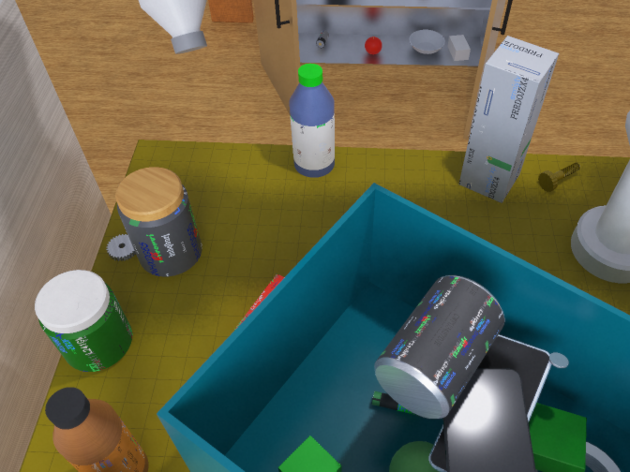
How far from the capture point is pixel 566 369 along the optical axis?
2.042ft

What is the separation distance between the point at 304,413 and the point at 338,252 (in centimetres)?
17.7

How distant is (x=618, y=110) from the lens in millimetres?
2004

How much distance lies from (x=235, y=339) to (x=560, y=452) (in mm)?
316

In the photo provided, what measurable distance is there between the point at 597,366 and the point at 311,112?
441 mm

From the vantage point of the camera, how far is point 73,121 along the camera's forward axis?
2.04 m

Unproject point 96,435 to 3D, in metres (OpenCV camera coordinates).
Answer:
(-0.179, 0.163, 0.524)

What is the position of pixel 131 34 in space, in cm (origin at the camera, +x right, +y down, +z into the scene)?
(-66.8, -73.9, 232.7)

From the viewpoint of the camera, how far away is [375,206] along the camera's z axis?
0.65 m

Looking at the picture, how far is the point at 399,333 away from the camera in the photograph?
532mm

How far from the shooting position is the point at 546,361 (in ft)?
1.86

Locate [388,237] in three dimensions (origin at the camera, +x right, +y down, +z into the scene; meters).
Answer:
(0.080, 0.002, 0.668)

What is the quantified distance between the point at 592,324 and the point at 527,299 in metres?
0.06

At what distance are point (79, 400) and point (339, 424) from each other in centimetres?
26.3

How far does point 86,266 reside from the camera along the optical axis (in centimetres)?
100.3

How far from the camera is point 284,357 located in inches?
25.18

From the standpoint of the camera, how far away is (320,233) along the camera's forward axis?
809mm
